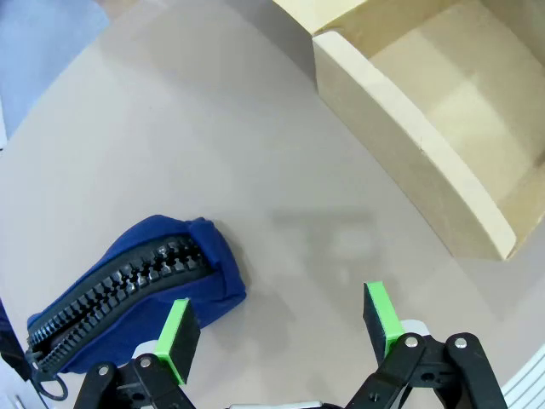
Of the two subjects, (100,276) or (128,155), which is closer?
(100,276)

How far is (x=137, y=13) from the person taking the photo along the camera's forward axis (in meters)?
0.31

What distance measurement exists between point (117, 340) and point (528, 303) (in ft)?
1.16

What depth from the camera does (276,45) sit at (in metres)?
0.27

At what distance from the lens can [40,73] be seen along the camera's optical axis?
334 mm

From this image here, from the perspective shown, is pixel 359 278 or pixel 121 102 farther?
pixel 121 102

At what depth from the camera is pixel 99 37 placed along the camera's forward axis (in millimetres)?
316

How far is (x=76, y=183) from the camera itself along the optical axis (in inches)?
11.50

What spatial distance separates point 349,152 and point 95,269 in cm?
21.3

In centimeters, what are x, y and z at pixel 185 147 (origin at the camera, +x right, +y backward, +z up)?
(-8.1, -27.4, 5.7)

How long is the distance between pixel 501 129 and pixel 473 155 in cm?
4.7

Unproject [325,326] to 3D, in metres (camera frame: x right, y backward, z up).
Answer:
(0.043, -0.238, -0.096)

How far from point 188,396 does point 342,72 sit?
0.985 feet

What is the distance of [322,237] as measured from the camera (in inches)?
9.71

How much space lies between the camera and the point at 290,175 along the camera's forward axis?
25.6cm

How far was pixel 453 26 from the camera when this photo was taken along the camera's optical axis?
0.24m

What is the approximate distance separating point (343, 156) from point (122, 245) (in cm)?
18.4

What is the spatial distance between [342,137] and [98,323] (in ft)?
0.77

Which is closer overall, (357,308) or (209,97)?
(357,308)

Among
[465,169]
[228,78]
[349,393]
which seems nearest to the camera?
[465,169]

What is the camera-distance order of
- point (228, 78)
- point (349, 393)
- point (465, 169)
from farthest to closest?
1. point (228, 78)
2. point (349, 393)
3. point (465, 169)

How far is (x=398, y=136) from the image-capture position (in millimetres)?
177

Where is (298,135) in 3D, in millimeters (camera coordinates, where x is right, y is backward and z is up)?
(22, -259, 64)
